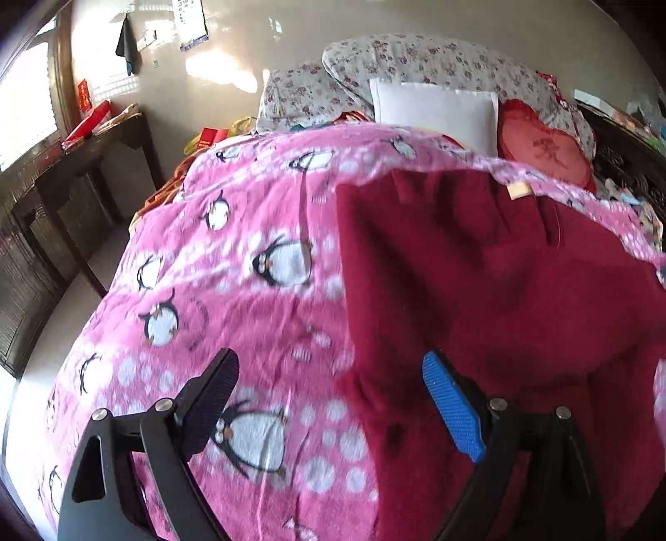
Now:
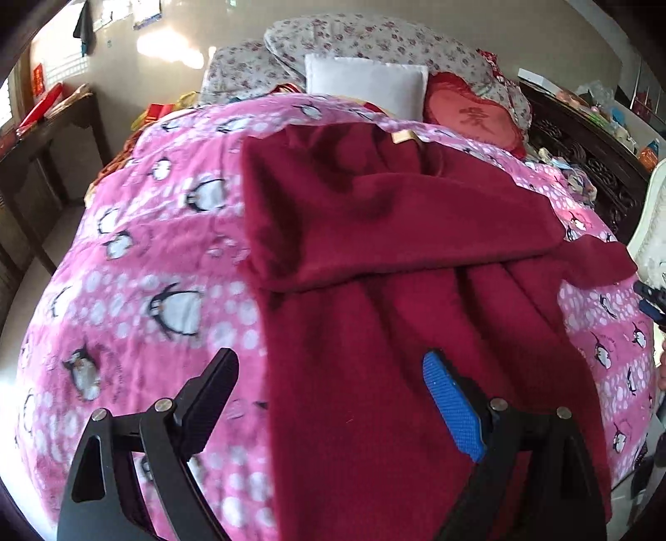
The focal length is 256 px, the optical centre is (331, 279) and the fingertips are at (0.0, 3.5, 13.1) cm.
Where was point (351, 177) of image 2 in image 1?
[479, 250]
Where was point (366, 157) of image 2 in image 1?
[489, 219]
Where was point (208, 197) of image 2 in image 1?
[287, 266]
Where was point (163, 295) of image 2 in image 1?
[230, 415]
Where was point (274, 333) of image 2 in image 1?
[391, 477]
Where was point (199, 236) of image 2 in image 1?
[276, 327]
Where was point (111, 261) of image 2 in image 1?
[150, 347]
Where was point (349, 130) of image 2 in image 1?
[464, 181]
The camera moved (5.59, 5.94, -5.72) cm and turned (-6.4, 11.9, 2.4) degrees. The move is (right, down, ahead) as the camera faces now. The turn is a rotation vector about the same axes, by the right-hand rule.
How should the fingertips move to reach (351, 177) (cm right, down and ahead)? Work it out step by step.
Same point in image 1: (479, 250)
Lens distortion: too large to triangulate
Depth: about 25.5 cm
Right of the camera: about 2.1 cm
Down from the camera: about -10.9 cm
From the fingertips = (right, down, depth) - fingertips = (2.1, -10.9, 25.5) - (0.0, 3.5, 13.1) = (2.1, -14.4, 12.4) cm
Is that point where the fingertips would close? no
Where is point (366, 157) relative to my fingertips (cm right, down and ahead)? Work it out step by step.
Same point in image 1: (489, 219)
Lens distortion: too large to triangulate
Depth: about 26.7 cm
Right of the camera: about 4.0 cm
Down from the camera: about -14.0 cm
From the fingertips = (right, down, depth) - fingertips = (4.0, -14.0, 26.7) - (0.0, 3.5, 13.1) = (4.0, -17.5, 13.6) cm
Is that point where the fingertips would close? no
